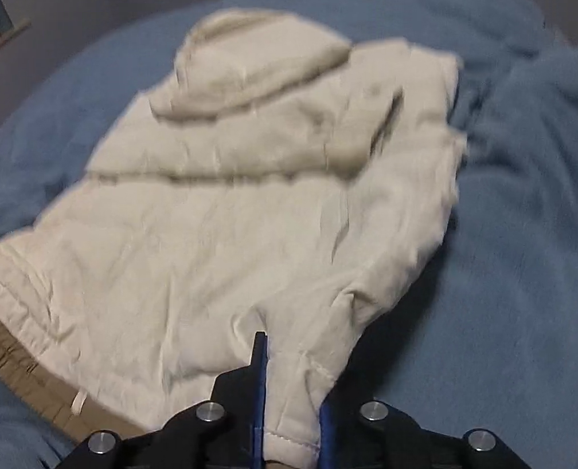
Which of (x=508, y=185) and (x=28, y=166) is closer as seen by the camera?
(x=508, y=185)

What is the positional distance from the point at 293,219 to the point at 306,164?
0.065 meters

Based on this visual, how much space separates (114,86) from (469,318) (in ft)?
2.778

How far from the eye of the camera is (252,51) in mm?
468

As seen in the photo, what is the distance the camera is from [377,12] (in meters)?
0.657

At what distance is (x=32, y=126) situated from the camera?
26.12 inches

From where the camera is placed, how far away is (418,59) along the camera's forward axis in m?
0.417

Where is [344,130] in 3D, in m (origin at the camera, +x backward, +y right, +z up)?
(-0.338, 0.054, 0.102)

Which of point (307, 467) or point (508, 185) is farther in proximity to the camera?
point (508, 185)

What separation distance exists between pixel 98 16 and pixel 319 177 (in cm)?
249.7

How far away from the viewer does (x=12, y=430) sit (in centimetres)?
21.5

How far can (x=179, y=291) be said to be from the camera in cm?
28.4

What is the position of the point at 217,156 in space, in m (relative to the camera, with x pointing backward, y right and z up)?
(-0.385, -0.079, 0.088)

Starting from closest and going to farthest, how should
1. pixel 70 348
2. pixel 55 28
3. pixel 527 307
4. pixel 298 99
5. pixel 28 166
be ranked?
pixel 527 307
pixel 70 348
pixel 298 99
pixel 28 166
pixel 55 28

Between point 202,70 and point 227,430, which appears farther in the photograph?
point 202,70

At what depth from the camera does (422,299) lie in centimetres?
19.0

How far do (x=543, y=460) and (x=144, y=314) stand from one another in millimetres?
315

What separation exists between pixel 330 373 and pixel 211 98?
42.4 centimetres

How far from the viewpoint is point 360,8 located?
69.3 centimetres

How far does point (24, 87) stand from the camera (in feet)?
5.015

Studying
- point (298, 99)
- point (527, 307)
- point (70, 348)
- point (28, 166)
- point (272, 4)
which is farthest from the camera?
point (272, 4)

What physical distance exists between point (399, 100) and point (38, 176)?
0.576 metres

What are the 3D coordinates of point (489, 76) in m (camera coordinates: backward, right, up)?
(-0.410, 0.280, 0.228)
